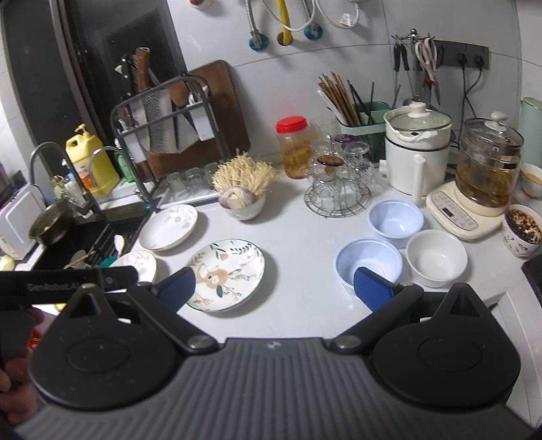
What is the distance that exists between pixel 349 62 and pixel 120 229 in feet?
3.283

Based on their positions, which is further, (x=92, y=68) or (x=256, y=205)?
(x=92, y=68)

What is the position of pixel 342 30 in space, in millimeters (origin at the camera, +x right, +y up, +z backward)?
(197, 506, -564)

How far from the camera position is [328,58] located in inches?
24.42

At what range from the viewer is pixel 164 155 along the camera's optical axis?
748 mm

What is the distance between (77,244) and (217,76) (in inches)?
42.33

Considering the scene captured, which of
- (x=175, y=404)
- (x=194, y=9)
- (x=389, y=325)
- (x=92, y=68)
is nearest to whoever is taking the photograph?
(x=175, y=404)

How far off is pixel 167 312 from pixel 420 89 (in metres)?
0.756

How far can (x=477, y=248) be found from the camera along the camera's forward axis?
0.386 metres

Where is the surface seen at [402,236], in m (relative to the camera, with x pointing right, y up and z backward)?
(0.237, -0.053, -0.415)

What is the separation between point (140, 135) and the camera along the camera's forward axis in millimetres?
612

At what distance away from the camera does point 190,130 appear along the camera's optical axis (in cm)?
63.1

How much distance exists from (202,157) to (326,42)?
508mm

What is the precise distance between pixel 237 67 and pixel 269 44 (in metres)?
0.115

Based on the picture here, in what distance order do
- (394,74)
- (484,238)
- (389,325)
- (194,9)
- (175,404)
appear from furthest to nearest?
(394,74), (194,9), (484,238), (389,325), (175,404)

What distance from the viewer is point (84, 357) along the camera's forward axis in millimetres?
38

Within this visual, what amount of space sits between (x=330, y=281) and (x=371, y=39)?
0.666m

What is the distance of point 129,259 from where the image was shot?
57.1 centimetres

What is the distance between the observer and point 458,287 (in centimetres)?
7.2

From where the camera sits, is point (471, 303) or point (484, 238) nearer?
point (471, 303)

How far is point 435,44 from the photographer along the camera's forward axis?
47.9 cm

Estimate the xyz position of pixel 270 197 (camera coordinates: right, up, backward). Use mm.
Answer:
(-10, 29, -695)

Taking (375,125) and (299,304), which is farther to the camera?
(375,125)
